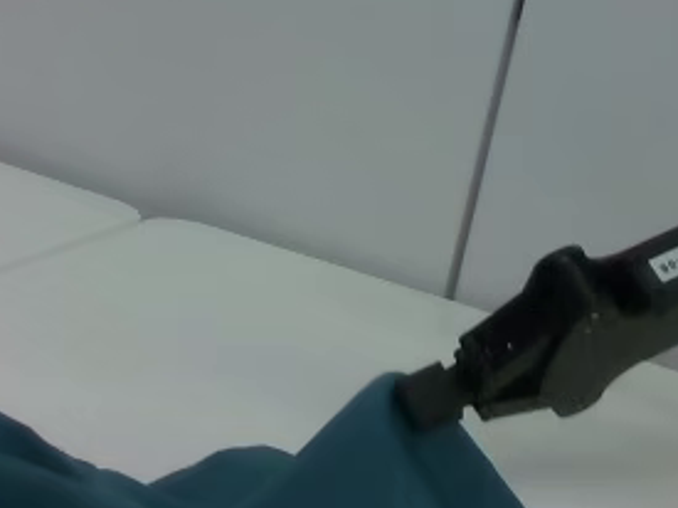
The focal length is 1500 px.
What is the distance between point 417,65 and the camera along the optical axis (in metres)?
0.844

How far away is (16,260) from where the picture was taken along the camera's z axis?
75.3 cm

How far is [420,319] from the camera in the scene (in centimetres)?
80.8

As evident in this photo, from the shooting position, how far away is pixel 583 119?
82.2cm

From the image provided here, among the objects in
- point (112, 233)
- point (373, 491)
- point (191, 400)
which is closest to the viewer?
point (373, 491)

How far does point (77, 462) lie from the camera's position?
1.666 ft

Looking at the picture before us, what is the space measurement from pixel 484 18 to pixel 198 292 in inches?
8.70

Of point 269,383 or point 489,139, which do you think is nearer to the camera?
point 269,383

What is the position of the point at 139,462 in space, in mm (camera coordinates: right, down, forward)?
(-74, 78, 561)

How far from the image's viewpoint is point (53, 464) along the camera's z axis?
49.6cm

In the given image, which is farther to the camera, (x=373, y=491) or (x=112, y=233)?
(x=112, y=233)

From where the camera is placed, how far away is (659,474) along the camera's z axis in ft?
2.192

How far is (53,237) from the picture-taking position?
0.803 m

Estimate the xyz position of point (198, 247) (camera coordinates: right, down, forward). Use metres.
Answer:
(-0.079, -0.003, 0.842)

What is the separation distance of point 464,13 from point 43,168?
11.25 inches

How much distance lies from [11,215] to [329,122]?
189mm

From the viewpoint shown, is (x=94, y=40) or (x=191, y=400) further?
(x=94, y=40)

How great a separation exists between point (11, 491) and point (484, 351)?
17.2 cm

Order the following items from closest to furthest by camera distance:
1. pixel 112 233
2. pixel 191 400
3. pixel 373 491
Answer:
pixel 373 491 < pixel 191 400 < pixel 112 233

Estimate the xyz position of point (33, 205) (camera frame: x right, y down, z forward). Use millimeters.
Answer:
(-174, -27, 850)

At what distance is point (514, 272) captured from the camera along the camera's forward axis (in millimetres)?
851

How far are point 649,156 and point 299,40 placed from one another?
0.682 feet

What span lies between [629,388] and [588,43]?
18.7cm
